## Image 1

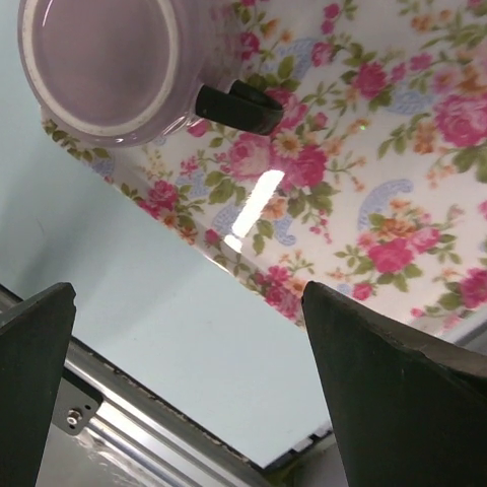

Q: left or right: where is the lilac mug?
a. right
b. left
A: b.
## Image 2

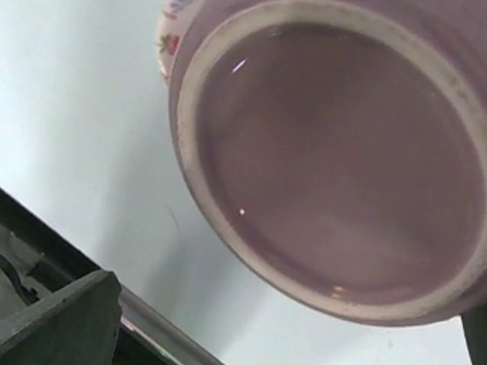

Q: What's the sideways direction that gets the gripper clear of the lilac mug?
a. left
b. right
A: a.
